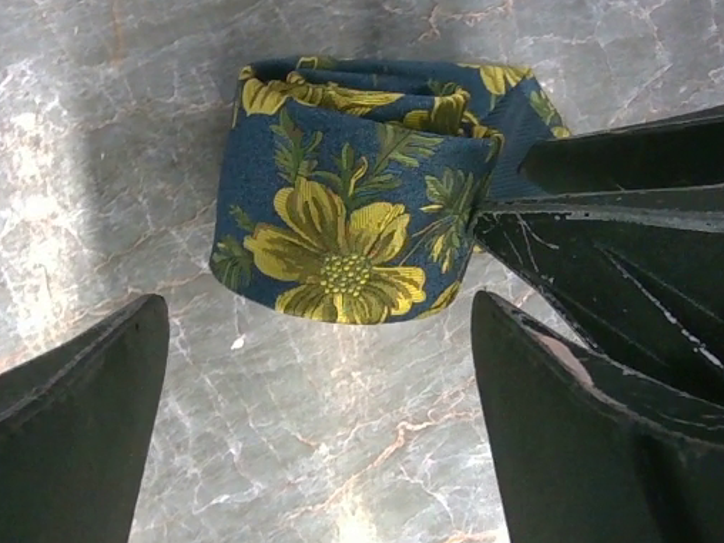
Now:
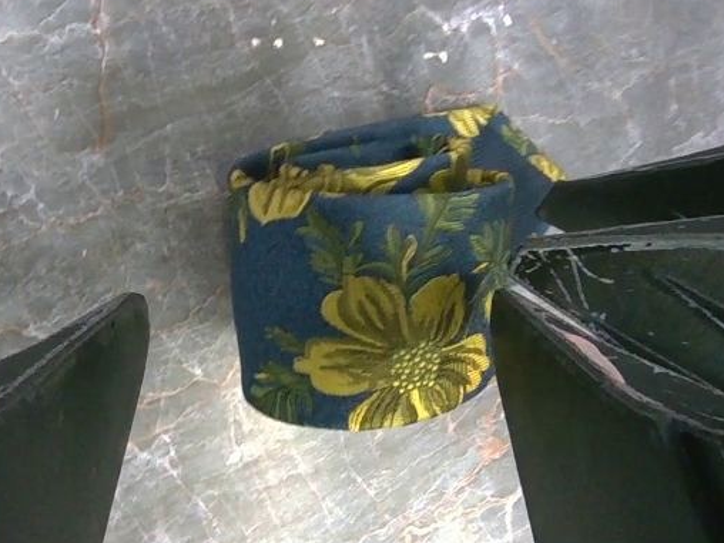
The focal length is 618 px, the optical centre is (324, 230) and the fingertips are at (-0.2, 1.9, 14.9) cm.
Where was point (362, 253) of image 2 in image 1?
[316, 160]
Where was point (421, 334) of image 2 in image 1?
[354, 247]
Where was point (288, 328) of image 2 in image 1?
[246, 209]
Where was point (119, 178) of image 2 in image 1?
[131, 90]
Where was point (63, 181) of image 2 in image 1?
[83, 91]
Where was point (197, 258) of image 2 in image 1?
[203, 164]
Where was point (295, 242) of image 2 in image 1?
[266, 137]
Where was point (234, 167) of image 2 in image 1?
[243, 68]
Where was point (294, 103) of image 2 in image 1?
[295, 21]
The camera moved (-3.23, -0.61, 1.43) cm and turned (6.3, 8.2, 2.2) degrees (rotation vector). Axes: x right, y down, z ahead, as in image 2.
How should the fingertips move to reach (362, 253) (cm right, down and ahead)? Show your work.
In image 1: (316, 160)
Lens distortion: small
Without the rotation = (316, 160) rotated by (-6.3, -8.2, -2.2) degrees = (226, 230)
Shift in x = 226 - 362 = -136 px
Pixels from centre = 226 - 324 = -98 px
Depth = (focal length · move right - pixels from centre · move ahead) / shift = (618 · (-3.23) - (-98) · 1.43) / (-136) = (-1996.14 - (-140.14)) / (-136) = -1856 / (-136) = 13.6 cm
Right of the camera = (x - centre x) · depth / focal length = (362 - 324) · 13.6 / 618 = 0.8 cm
Down from the camera = (y - centre y) · depth / focal length = (253 - 230) · 13.6 / 618 = 0.5 cm
From the fingertips = (right, down, depth) - fingertips = (0.8, 0.5, 13.6) - (-0.2, 1.9, 14.9) = (1.0, -1.4, -1.3) cm
Between the fingers? maybe
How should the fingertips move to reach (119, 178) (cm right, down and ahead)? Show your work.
In image 1: (131, 90)
Lens distortion: small
Without the rotation = (131, 90) rotated by (-6.3, -8.2, -2.2) degrees = (29, 164)
Shift in x = 29 - 119 = -90 px
Pixels from centre = 29 - 324 = -295 px
Depth = (focal length · move right - pixels from centre · move ahead) / shift = (618 · (-3.23) - (-295) · 1.43) / (-90) = (-1996.14 - (-421.85)) / (-90) = -1574.29 / (-90) = 17.5 cm
Right of the camera = (x - centre x) · depth / focal length = (119 - 324) · 17.5 / 618 = -5.8 cm
Down from the camera = (y - centre y) · depth / focal length = (178 - 230) · 17.5 / 618 = -1.5 cm
From the fingertips = (right, down, depth) - fingertips = (-5.8, -1.5, 17.5) - (-0.2, 1.9, 14.9) = (-5.6, -3.4, 2.6) cm
Between the fingers? no
